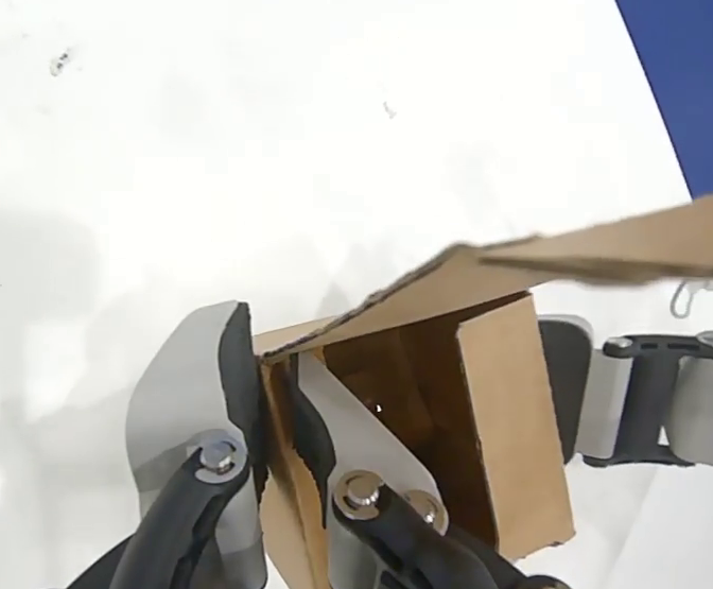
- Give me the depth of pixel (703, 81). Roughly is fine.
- Depth: 0.95 m.
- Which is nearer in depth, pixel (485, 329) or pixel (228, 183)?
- Pretty sure it's pixel (485, 329).
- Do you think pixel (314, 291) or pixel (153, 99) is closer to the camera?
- Pixel (153, 99) is the nearer one.
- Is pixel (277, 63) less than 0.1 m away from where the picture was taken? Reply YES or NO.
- NO
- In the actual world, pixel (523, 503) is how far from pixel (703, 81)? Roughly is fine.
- Best guess: 1.08 m.
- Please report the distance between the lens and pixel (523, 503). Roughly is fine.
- Looks like 0.14 m.
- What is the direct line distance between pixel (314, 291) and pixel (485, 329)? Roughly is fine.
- Just about 0.12 m.
